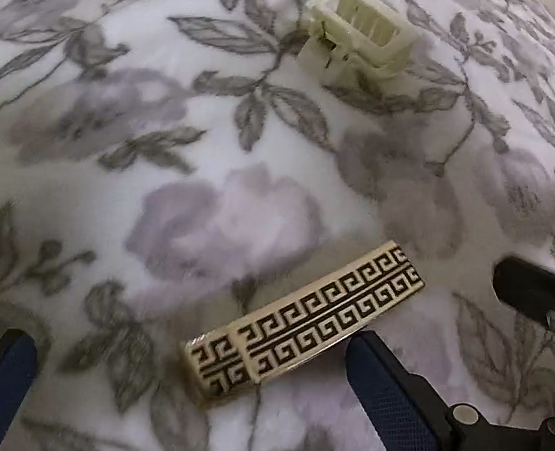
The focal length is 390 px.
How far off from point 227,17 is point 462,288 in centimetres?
16.9

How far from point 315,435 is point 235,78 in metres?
0.144

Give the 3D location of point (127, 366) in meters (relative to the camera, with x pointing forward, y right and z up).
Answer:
(0.106, -0.044, -0.044)

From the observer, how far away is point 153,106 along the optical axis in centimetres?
14.6

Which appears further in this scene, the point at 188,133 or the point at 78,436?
the point at 188,133

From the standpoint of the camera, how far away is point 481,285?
0.145 metres

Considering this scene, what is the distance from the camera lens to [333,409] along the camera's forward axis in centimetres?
11.4

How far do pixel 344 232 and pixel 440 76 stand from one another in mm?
123

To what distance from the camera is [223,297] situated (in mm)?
121

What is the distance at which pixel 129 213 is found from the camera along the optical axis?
0.411ft

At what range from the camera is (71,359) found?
0.102m

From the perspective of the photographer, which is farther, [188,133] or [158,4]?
[158,4]

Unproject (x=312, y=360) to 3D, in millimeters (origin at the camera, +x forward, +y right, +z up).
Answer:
(119, 13, -43)

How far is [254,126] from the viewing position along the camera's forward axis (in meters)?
0.151

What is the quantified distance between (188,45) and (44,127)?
0.078 m

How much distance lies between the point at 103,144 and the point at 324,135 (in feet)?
0.293

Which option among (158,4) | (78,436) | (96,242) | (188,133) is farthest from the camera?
(158,4)

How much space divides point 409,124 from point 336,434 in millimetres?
135

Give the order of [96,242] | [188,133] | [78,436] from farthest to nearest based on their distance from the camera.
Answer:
1. [188,133]
2. [96,242]
3. [78,436]

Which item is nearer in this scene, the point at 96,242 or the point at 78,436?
the point at 78,436

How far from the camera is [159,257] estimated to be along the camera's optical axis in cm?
12.2

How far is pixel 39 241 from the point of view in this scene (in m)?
0.113

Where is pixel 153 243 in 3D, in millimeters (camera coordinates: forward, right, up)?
(123, -41, -6)
